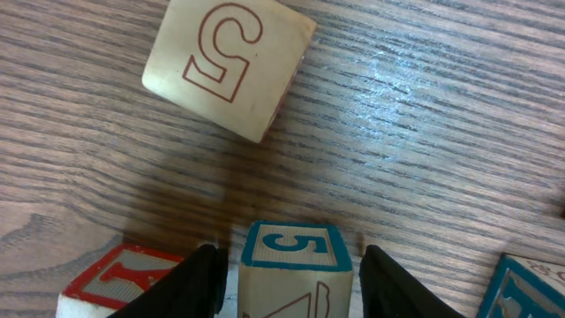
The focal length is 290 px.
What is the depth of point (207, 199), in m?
0.101
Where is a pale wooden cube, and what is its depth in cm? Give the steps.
Location: (230, 47)
Edges: (162, 21), (289, 83)
Size in pixels = sqrt((289 - 162)^2 + (83 - 21)^2) = 141 px
Real size ≈ 3.0 cm
Distance from the camera = focal length * real size / size in pixels = 290 * 3.0 / 141 = 6.2 cm
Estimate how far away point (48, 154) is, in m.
0.100
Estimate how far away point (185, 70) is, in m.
0.063
